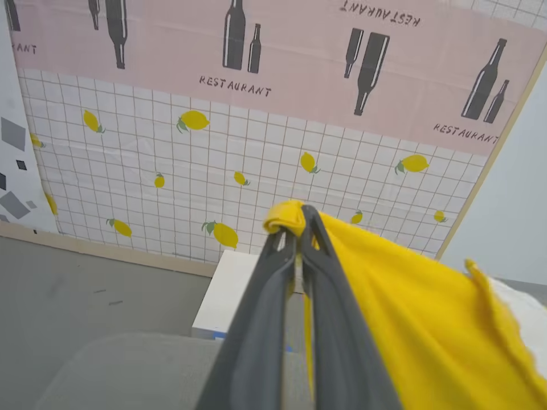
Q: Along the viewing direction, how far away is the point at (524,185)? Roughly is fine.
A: 88cm.
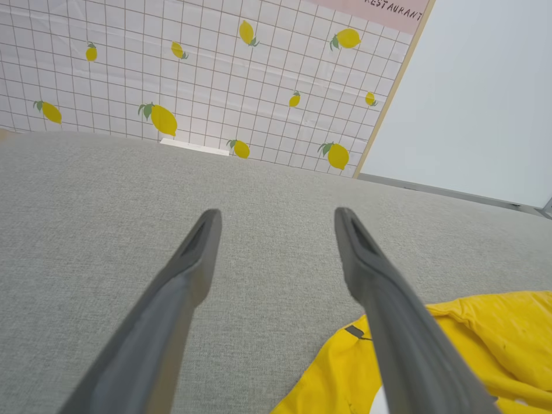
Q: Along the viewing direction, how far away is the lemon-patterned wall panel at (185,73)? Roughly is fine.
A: 77cm.
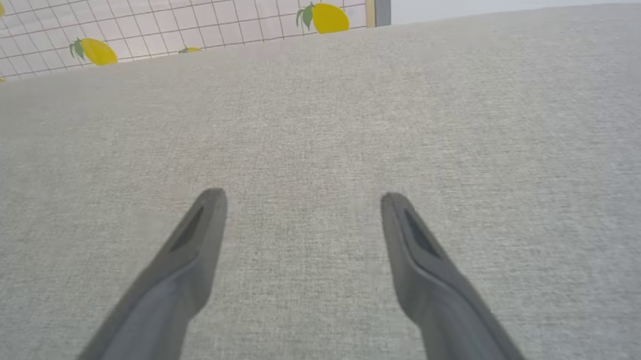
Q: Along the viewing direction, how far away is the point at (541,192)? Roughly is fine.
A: 20cm.
